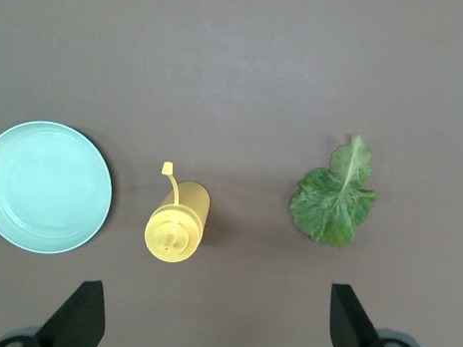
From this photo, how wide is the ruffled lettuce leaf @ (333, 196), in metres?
Something like 0.106 m.

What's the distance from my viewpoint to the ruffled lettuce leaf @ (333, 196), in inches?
Estimated at 22.5 in.

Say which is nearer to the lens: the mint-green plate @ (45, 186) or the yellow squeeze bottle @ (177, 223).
It looks like the yellow squeeze bottle is nearer.

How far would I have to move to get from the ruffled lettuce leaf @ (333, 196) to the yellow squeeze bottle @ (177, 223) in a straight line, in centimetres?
The distance is about 25.6 cm.

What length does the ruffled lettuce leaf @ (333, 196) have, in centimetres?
My estimate is 16.3 cm.

